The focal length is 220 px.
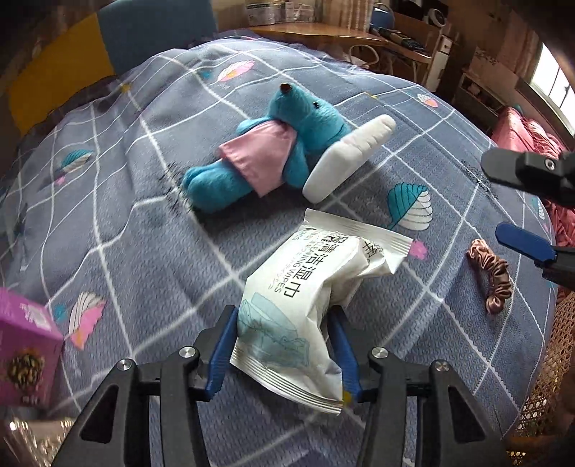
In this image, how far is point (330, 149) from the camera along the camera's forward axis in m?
0.141

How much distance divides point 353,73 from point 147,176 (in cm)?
46.0

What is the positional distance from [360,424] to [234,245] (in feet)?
0.514

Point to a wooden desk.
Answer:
(323, 32)

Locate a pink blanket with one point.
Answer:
[531, 136]

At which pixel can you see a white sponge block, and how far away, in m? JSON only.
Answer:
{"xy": [348, 158], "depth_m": 0.141}

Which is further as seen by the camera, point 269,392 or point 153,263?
point 153,263

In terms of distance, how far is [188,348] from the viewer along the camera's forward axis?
0.075m

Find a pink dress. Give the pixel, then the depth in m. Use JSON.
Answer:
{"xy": [266, 158], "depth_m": 0.159}

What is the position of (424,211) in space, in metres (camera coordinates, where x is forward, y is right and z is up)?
(0.177, 0.135, 0.038)

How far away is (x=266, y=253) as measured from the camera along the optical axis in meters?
0.159

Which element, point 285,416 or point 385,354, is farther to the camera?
point 285,416

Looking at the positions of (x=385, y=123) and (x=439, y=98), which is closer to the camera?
(x=385, y=123)

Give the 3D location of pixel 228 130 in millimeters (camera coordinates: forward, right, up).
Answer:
(213, -60, 133)

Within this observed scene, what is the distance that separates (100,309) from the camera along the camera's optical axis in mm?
132

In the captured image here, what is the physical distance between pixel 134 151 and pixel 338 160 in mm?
220

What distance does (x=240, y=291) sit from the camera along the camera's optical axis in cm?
14.7

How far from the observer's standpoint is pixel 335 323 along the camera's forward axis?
0.097 meters

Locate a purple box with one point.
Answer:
(25, 352)

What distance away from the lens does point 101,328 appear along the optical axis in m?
0.126

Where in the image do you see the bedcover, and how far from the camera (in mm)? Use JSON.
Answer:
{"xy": [125, 234], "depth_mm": 161}

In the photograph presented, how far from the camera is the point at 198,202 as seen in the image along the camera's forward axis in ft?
0.527

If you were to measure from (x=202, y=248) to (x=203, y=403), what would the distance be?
11.3 centimetres
